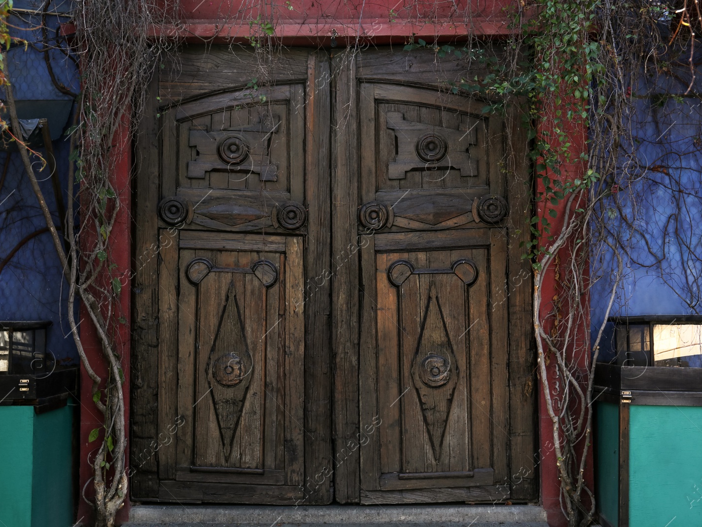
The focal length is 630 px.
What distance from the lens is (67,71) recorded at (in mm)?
3555

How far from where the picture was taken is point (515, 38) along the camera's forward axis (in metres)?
3.46

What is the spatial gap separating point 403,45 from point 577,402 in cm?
222

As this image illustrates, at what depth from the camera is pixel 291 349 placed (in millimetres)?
3545

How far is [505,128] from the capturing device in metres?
3.58

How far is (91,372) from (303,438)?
1200 millimetres

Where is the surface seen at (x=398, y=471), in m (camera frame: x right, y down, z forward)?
(0.27, 1.17, 3.53)

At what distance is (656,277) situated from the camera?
358 cm

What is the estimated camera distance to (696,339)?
328 cm

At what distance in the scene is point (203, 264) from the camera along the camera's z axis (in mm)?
3532

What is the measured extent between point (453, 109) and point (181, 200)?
164 centimetres

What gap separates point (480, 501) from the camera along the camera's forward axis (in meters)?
3.51

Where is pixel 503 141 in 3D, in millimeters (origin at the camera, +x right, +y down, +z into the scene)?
(870, -696, 3594)

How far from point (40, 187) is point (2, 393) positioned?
1.15m

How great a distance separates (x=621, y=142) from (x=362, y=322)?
1775 millimetres

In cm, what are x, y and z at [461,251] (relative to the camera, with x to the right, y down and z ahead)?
(63, -7, 358)

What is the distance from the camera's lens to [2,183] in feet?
11.7

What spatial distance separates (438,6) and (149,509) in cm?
323
